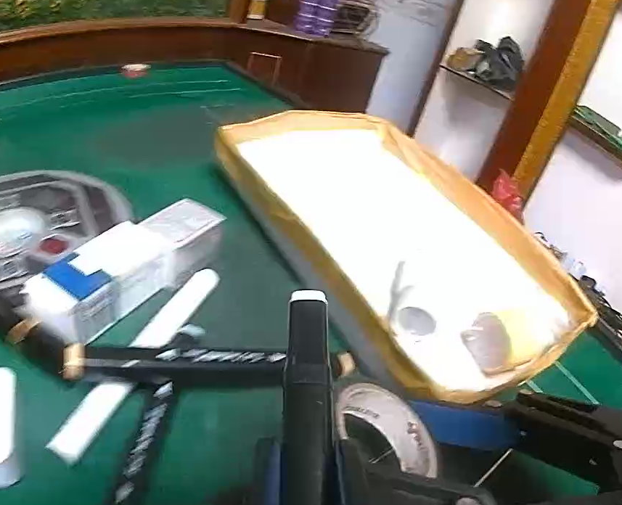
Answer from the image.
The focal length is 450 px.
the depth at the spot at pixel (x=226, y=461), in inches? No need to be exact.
It's about 7 in away.

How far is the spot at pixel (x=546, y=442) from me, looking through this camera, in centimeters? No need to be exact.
Close to 16 cm.

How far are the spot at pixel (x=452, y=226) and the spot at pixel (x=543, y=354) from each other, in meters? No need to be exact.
It comes to 0.15 m.

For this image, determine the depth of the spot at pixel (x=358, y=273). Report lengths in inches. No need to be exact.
Roughly 12 in.

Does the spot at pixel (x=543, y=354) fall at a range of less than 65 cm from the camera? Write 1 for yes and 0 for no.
1

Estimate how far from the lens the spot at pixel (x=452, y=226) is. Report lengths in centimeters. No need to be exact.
It's roughly 38 cm from the lens.

